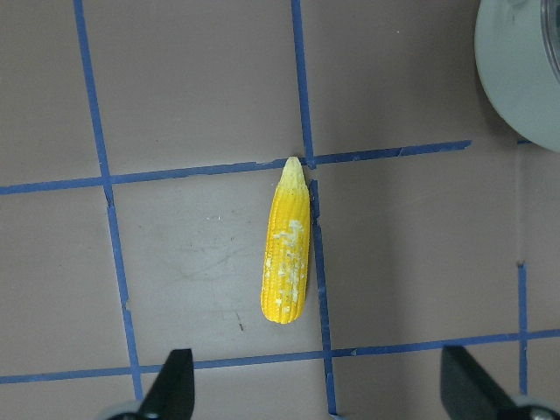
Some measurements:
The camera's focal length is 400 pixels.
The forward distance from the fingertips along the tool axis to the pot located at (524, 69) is 0.213 m.
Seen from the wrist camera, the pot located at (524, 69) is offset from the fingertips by 0.202 m right.
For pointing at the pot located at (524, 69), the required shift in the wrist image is up.
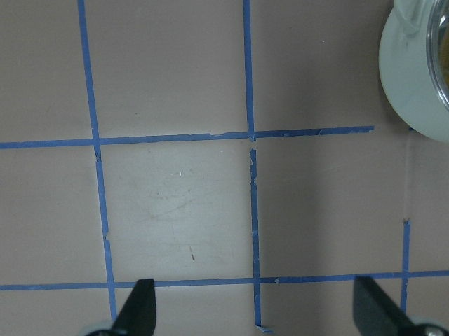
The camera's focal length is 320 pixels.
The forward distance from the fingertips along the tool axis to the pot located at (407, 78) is 0.252 m.
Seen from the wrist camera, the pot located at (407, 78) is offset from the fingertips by 0.209 m right.
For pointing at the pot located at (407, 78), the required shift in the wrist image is up.
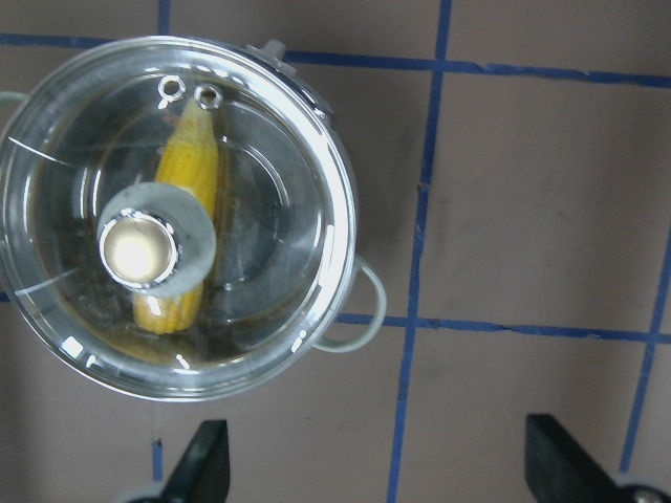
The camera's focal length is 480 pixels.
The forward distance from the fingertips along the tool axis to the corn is 0.214 m.
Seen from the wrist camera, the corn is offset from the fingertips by 0.125 m left.
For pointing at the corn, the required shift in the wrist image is up.
